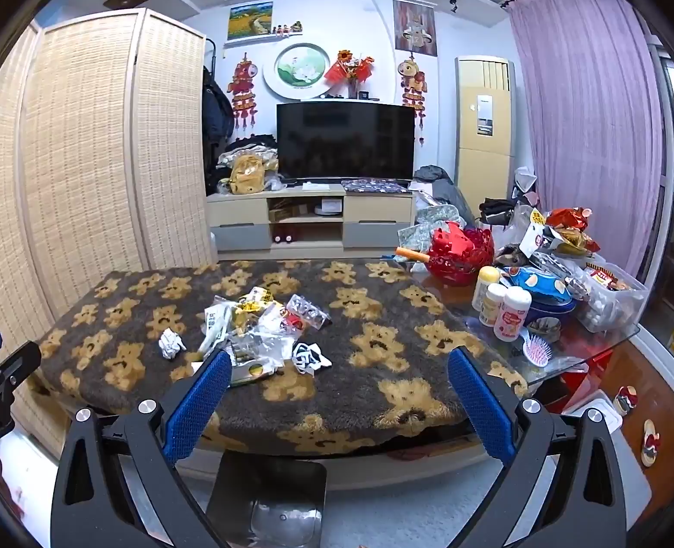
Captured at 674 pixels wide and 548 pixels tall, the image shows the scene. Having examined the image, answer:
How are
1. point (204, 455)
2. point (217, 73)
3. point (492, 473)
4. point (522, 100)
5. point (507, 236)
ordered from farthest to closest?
point (217, 73) → point (522, 100) → point (507, 236) → point (492, 473) → point (204, 455)

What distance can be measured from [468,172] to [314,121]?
124.7 cm

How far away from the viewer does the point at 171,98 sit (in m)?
0.799

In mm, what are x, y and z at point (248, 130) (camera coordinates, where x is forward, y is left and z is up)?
(1914, 741, 1202)

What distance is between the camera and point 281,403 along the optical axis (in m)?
0.339

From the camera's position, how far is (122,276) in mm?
694

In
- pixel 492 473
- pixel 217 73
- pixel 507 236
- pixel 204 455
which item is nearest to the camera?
pixel 204 455

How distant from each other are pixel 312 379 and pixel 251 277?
0.398 m

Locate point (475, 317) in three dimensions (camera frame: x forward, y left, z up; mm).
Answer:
(534, -310, -96)

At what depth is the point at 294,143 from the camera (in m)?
1.848

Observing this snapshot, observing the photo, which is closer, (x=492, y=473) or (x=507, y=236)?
(x=492, y=473)

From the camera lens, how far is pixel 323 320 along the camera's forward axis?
498mm

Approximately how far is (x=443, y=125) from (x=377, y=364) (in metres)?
2.258

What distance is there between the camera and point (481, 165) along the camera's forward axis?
5.493 feet

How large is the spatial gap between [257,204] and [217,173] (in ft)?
1.572

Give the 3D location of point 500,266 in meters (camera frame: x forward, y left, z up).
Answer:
(0.609, -0.433, 0.021)

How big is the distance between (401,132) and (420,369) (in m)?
1.973

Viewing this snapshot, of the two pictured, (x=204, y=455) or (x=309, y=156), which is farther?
(x=309, y=156)

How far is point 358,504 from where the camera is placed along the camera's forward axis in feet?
1.517

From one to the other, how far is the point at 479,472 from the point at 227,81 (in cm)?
283.8

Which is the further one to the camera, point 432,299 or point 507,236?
point 507,236

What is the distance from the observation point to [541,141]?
1.395 meters

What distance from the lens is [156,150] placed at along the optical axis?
0.812 meters
